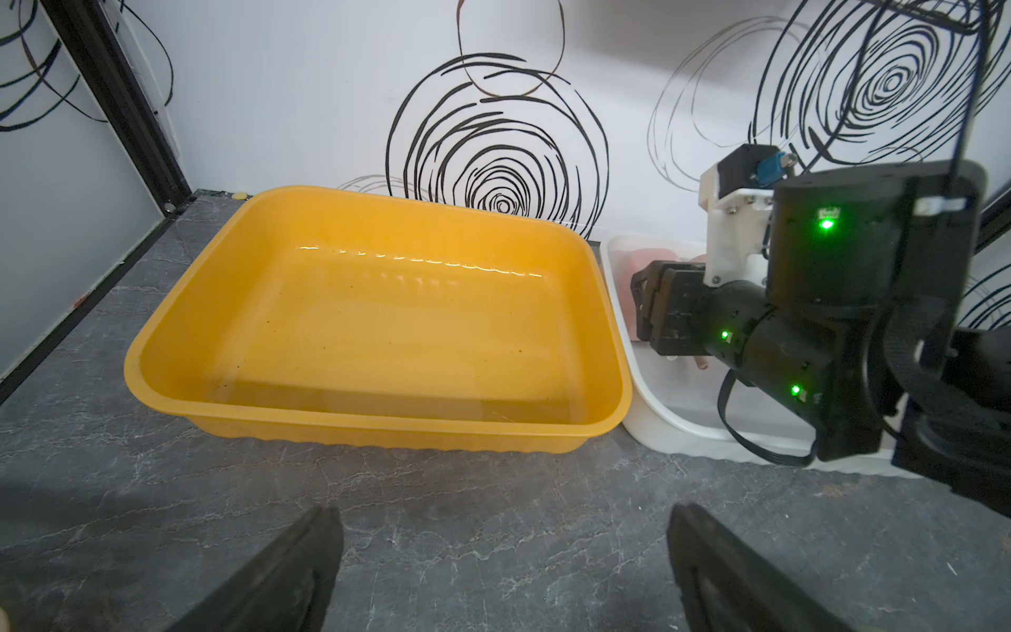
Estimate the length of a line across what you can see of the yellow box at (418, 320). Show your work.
True size ≈ 35.2 cm
Edges: (160, 304), (618, 334)
Size in pixels = sqrt((618 - 160)^2 + (334 - 304)^2) = 459 px
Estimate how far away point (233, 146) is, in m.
0.454
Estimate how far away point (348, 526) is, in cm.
24.9
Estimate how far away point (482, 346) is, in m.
0.363
